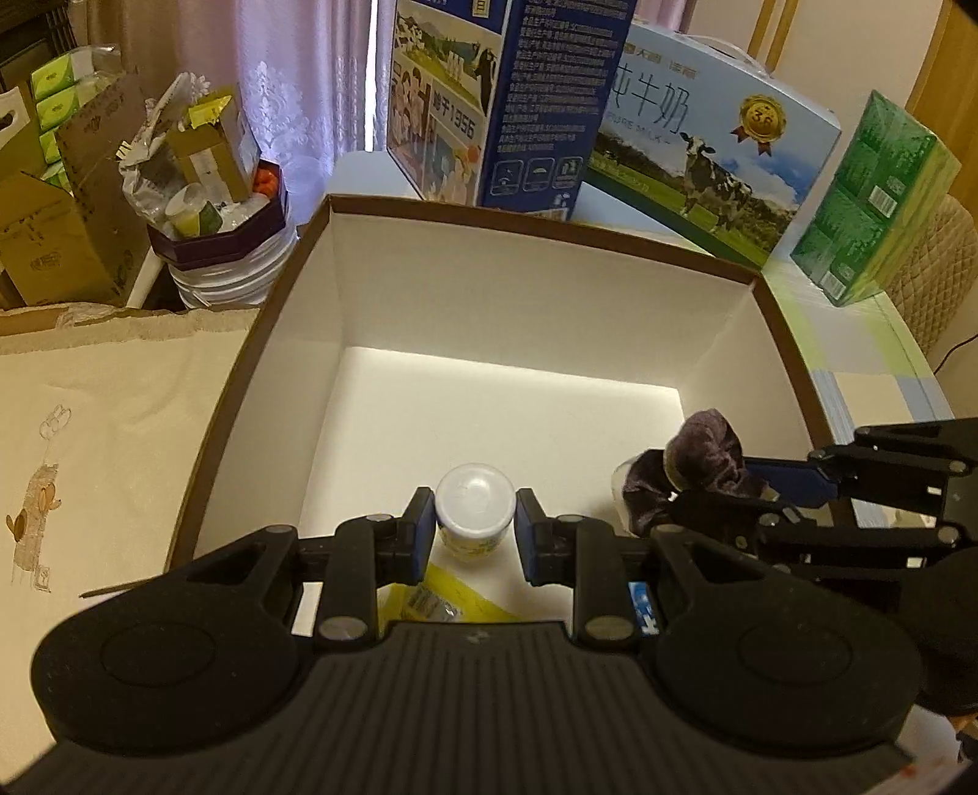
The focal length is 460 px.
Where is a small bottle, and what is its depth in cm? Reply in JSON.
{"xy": [474, 498], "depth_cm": 14.0}
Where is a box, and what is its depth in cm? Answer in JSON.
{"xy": [711, 147], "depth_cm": 35.9}
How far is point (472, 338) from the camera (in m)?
0.283
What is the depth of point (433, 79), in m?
0.304
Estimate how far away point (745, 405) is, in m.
0.230
